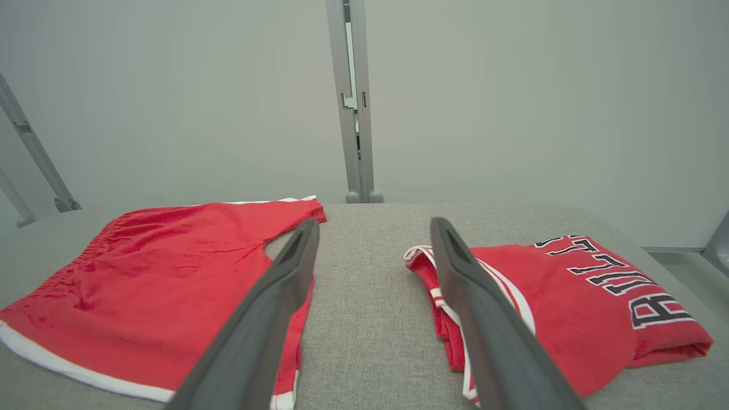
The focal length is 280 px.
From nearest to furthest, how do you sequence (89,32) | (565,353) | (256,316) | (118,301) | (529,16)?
(256,316) → (565,353) → (118,301) → (529,16) → (89,32)

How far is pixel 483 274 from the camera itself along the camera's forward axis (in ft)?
0.256

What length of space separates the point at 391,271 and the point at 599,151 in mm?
628

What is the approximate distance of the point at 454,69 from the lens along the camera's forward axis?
586 mm

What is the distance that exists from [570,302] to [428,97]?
1.677 ft

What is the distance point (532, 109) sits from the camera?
0.602m

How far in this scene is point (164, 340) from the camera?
22.7 centimetres

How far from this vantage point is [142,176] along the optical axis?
2.654ft

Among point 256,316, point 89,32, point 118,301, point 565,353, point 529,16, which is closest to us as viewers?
point 256,316

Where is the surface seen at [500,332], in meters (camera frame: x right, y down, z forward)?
(0.031, 0.029, 0.063)

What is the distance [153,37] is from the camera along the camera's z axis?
62.2cm

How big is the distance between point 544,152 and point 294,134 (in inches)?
23.40

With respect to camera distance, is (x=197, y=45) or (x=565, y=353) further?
(x=197, y=45)

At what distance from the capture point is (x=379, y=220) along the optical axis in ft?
1.312

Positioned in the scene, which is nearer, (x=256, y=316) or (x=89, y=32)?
(x=256, y=316)

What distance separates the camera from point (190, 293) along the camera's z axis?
0.921 feet

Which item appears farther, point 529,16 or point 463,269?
point 529,16

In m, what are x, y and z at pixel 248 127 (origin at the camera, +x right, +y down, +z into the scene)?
(-0.292, -0.188, 0.701)

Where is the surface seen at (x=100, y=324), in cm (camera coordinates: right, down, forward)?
(-23.7, 11.0, 24.0)

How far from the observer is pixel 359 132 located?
0.682m

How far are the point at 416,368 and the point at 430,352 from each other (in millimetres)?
18

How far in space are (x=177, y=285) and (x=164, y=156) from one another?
0.631m

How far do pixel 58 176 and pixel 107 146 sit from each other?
26.6 centimetres
